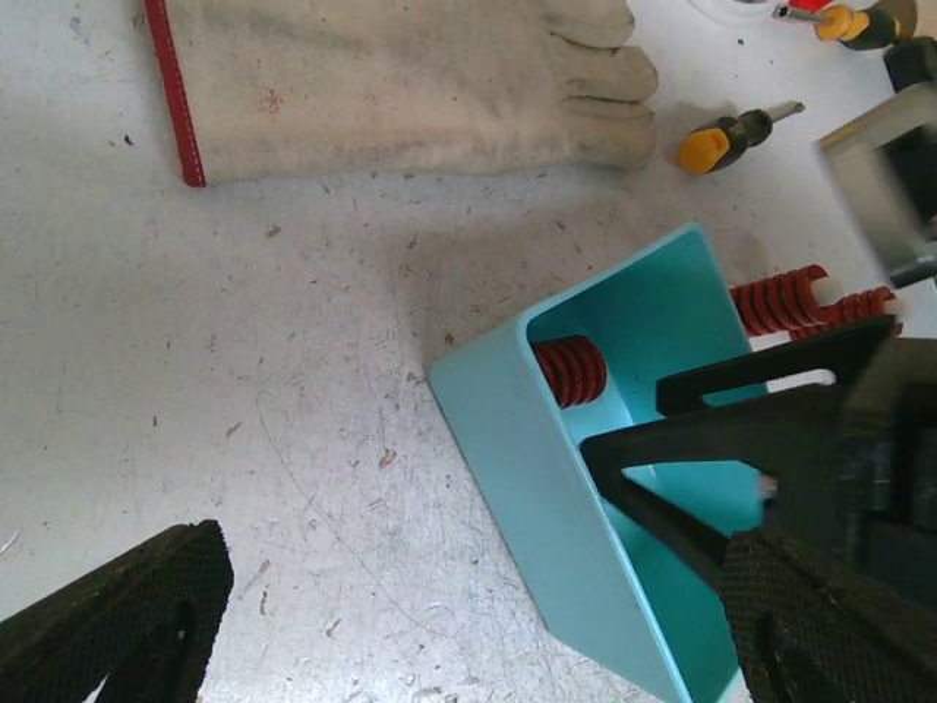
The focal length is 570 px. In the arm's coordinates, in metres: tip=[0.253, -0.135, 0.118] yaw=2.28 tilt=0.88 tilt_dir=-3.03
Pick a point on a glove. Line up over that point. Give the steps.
Glove: at (284, 87)
Going straight down, the gripper lands at: (289, 528)
Error right in the image ≈ -0.020 m
Error up in the image ≈ 0.147 m
Image right, in the arm's axes = (cos(yaw), sin(yaw)) = (cos(2.28), sin(2.28)) = (-0.651, 0.759)
Image up, in the arm's axes = (-sin(yaw), cos(yaw)) = (-0.759, -0.651)
Move = error right × image right + error up × image up = -0.020 × (-0.651, 0.759) + 0.147 × (-0.759, -0.651) = (-0.099, -0.111) m
New position = tip + move = (0.253, -0.135) + (-0.099, -0.111) = (0.154, -0.246) m
Length of the move = √((-0.099)² + (-0.111)²) = 0.149 m
Lined up already (within 0.02 m)? 0.149 ≥ 0.02, so no
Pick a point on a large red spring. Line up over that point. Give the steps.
Large red spring: at (571, 362)
Going straight down, the gripper lands at: (289, 528)
Error right in the image ≈ 0.102 m
Error up in the image ≈ 0.064 m
Image right, in the arm's axes = (cos(yaw), sin(yaw)) = (cos(2.28), sin(2.28)) = (-0.651, 0.759)
Image up, in the arm's axes = (-sin(yaw), cos(yaw)) = (-0.759, -0.651)
Move = error right × image right + error up × image up = 0.102 × (-0.651, 0.759) + 0.064 × (-0.759, -0.651) = (-0.115, 0.036) m
New position = tip + move = (0.253, -0.135) + (-0.115, 0.036) = (0.138, -0.099) m
Length of the move = √((-0.115)² + 0.036²) = 0.121 m
Lined up already (within 0.02 m)? 0.121 ≥ 0.02, so no
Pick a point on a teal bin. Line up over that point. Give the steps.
Teal bin: at (617, 596)
Going straight down, the gripper lands at: (289, 528)
Error right in the image ≈ 0.083 m
Error up in the image ≈ -0.020 m
Image right, in the arm's axes = (cos(yaw), sin(yaw)) = (cos(2.28), sin(2.28)) = (-0.651, 0.759)
Image up, in the arm's axes = (-sin(yaw), cos(yaw)) = (-0.759, -0.651)
Move = error right × image right + error up × image up = 0.083 × (-0.651, 0.759) + (-0.020) × (-0.759, -0.651) = (-0.039, 0.076) m
New position = tip + move = (0.253, -0.135) + (-0.039, 0.076) = (0.214, -0.059) m
Length of the move = √((-0.039)² + 0.076²) = 0.085 m
Lined up already (within 0.02 m)? 0.085 ≥ 0.02, so no
